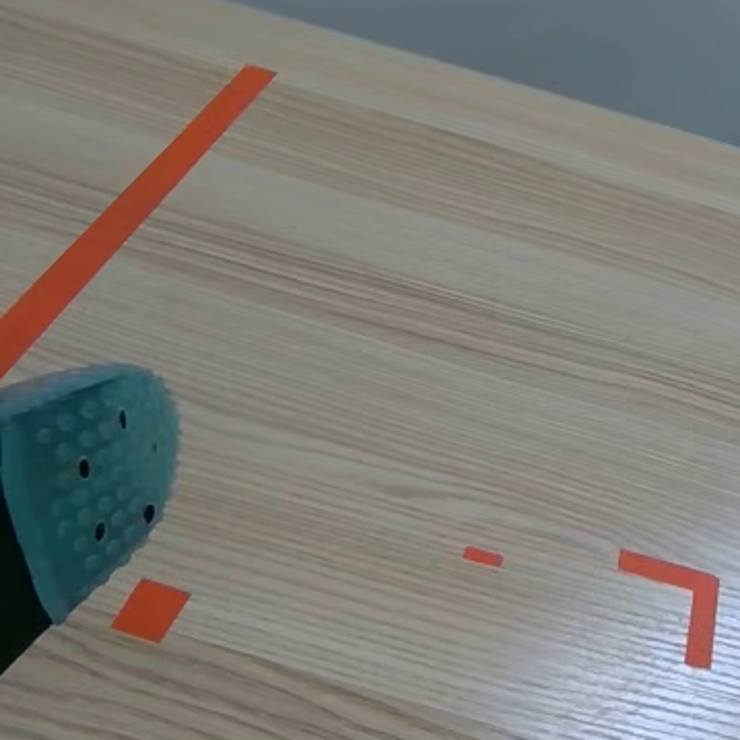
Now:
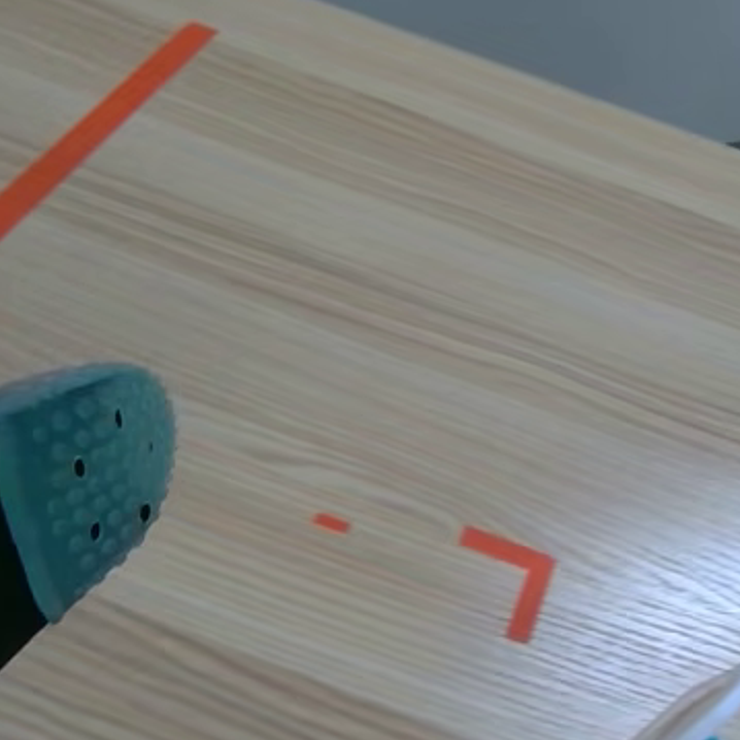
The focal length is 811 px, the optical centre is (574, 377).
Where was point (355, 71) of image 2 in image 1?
[421, 105]
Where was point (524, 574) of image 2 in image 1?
[690, 595]
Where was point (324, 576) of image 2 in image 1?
[484, 613]
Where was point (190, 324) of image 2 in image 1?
[298, 359]
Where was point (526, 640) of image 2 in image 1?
[707, 665]
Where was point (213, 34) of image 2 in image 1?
[272, 75]
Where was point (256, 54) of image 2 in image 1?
[320, 93]
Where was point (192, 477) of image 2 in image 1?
[327, 517]
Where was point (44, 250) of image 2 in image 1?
[134, 292]
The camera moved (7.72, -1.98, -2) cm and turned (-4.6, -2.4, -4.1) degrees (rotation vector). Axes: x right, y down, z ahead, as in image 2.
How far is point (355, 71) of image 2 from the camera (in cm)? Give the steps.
In image 1: (421, 105)
Lens distortion: small
Without the rotation = (421, 105) rotated by (4.6, 2.4, 4.1) degrees = (474, 23)
Shift in x = 474 − 355 = 119 px
Pixels from centre = 474 − 574 = -100 px
Depth = (focal length × move right − pixels from centre × move ahead) / shift = (811 × 7.72 − (-100) × (-2)) / 119 = (6260.92 − 200) / 119 = 6060.92 / 119 = 50.9 cm
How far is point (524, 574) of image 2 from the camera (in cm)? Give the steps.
In image 1: (690, 595)
Lens distortion: small
Without the rotation = (690, 595) rotated by (4.6, 2.4, 4.1) degrees = (709, 537)
Shift in x = 709 − 524 = 185 px
Pixels from centre = 709 − 574 = 135 px
Depth = (focal length × move right − pixels from centre × move ahead) / shift = (811 × 7.72 − 135 × (-2)) / 185 = (6260.92 − (-270)) / 185 = 6530.92 / 185 = 35.3 cm
